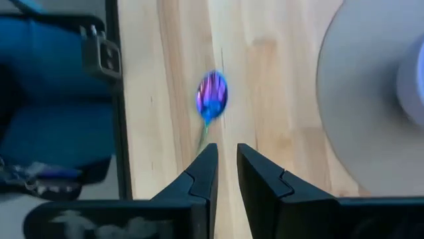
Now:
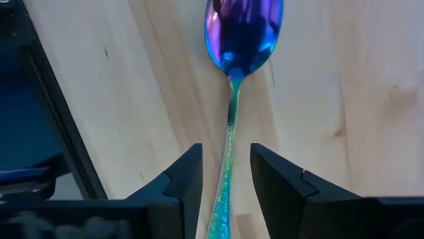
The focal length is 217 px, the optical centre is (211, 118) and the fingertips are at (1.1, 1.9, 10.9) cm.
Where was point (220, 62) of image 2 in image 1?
[201, 111]
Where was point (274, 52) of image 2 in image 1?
[226, 109]
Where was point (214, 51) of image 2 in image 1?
[198, 105]
